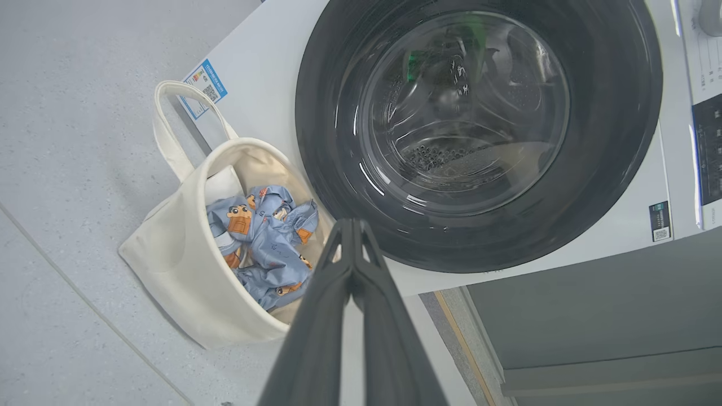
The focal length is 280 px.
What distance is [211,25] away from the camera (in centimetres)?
76.0

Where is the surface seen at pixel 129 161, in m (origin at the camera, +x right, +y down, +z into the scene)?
(-0.401, -0.066, 0.466)

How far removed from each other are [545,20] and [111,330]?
702 mm

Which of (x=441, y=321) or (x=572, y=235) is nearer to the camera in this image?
(x=572, y=235)

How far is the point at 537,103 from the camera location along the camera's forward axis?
380 mm

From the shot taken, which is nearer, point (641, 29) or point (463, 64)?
point (641, 29)

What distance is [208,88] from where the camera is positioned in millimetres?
517

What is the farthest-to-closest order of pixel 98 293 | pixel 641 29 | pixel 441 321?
pixel 441 321 > pixel 98 293 > pixel 641 29

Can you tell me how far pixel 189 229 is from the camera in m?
0.34

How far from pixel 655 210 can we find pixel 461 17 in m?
0.38

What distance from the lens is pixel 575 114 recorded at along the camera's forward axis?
0.35m

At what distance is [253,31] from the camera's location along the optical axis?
44.5 centimetres

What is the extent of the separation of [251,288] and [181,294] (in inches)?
3.81

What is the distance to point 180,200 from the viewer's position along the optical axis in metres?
0.34

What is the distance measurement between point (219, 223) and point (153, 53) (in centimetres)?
45.5

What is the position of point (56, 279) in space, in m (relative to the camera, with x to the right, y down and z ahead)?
(-0.400, 0.106, 0.340)

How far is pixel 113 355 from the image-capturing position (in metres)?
0.36

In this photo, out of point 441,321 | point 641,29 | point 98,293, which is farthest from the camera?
point 441,321

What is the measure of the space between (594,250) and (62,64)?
36.41 inches

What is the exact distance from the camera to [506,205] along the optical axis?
17.07 inches

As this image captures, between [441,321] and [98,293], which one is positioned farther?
[441,321]

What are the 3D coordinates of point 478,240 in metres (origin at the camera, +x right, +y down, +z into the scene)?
(0.195, 0.069, 0.457)

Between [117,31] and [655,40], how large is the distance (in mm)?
857
